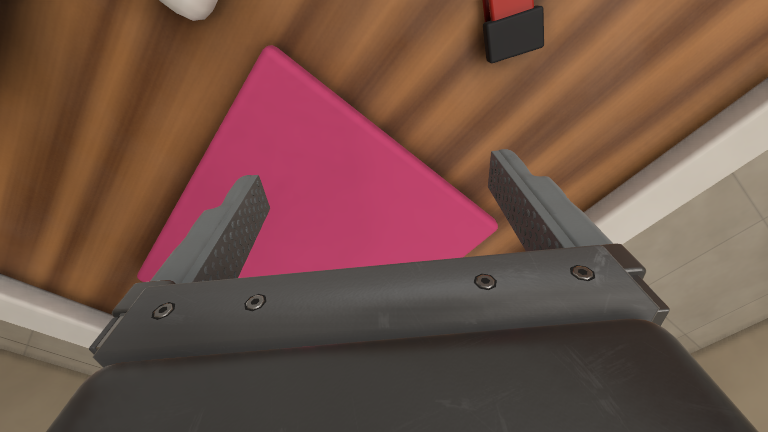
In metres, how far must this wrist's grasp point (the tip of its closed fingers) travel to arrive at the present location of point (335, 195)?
0.131

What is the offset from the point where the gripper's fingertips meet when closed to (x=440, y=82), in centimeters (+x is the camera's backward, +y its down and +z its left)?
(-9.2, -8.6, -4.8)

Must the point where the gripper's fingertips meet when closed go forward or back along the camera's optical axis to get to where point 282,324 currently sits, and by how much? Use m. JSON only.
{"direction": "back", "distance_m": 0.096}

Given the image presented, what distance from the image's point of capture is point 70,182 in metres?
0.293

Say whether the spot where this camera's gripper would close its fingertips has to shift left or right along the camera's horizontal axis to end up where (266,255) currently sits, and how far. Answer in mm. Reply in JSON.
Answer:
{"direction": "left", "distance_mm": 112}

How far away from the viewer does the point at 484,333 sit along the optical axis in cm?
6.1

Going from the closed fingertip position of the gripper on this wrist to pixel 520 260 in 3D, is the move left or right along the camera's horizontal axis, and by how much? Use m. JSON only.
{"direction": "right", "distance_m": 0.035}

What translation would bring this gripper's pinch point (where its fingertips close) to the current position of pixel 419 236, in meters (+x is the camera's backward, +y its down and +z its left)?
(-0.154, 0.037, -0.038)

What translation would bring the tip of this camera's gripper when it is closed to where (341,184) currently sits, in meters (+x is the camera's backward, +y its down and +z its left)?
(-0.119, -0.009, 0.032)

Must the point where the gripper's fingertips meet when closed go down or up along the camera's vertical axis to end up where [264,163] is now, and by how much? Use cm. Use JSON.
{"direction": "up", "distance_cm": 2.5}

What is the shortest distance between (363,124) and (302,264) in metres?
0.158

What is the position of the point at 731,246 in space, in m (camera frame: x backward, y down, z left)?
(-1.329, 0.123, -1.403)

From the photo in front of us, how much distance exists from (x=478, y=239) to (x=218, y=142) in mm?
244

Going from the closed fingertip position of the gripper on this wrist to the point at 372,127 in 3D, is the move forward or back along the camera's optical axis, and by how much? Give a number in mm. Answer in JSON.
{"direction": "forward", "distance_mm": 95}

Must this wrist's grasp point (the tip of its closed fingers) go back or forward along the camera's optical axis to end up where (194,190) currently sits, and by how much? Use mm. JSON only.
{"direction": "forward", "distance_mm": 118}

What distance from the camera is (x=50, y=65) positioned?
0.240 metres

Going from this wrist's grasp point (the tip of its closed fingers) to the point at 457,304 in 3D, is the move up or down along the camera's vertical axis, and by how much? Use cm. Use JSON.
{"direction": "down", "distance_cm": 3.5}

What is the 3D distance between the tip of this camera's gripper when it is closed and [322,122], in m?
0.112

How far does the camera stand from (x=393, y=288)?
0.236 feet

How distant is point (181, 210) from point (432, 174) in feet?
0.734
